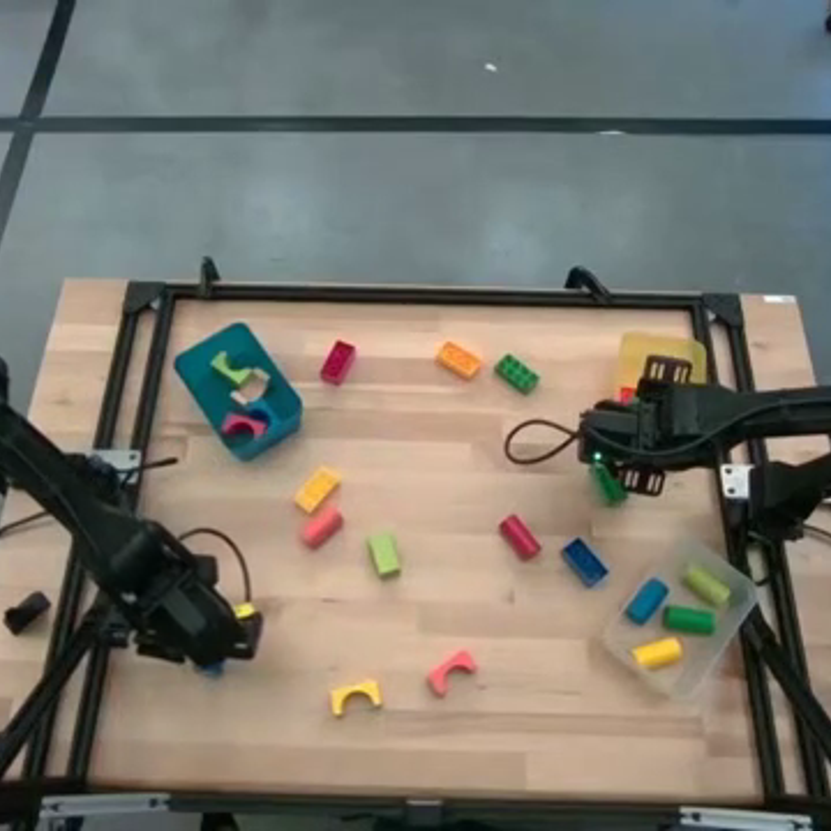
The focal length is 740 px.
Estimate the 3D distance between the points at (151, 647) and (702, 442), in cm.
65.9
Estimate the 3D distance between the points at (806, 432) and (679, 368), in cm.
20.8
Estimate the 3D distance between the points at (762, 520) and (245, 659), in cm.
65.3
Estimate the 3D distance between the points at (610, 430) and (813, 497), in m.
0.274
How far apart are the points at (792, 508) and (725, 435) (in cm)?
22.2
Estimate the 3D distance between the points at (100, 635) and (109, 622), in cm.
1.7
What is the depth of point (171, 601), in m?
0.726
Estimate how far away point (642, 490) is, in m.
0.955
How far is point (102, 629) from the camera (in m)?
0.838
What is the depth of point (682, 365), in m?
0.916
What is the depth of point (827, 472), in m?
0.843
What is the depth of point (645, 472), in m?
0.950
